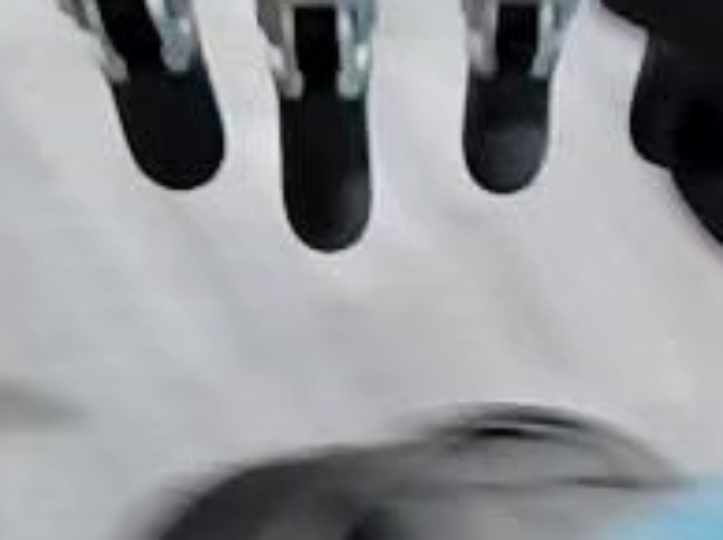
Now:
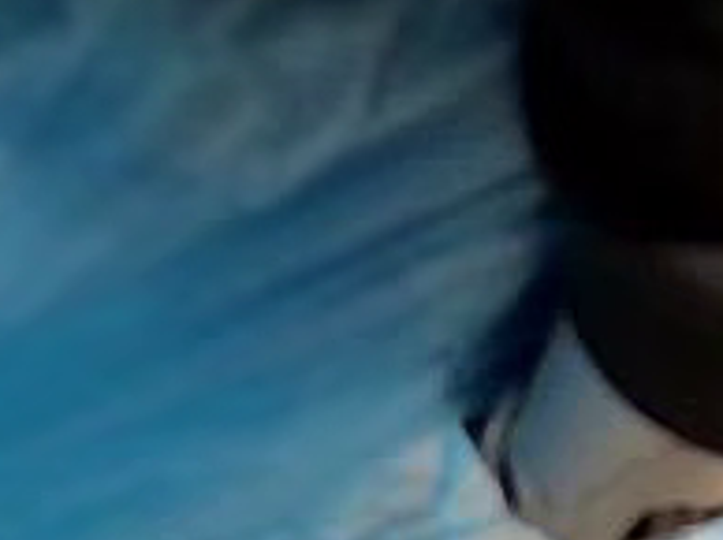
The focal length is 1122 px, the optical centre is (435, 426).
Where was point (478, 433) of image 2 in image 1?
moved
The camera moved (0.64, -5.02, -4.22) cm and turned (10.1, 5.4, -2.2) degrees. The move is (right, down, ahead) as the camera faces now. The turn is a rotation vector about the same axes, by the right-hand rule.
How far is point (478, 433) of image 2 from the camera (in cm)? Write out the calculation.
Match in image 1: it moved, so can't triangulate
Estimated depth ≈ 8.9 cm
